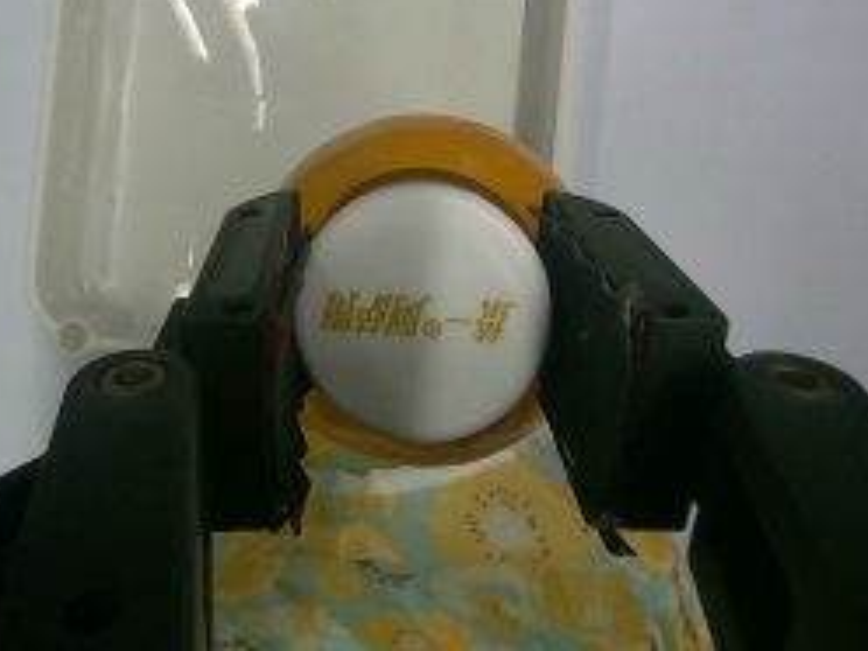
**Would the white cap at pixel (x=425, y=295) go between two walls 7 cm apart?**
yes

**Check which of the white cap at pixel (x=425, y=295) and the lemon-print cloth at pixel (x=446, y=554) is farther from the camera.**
the lemon-print cloth

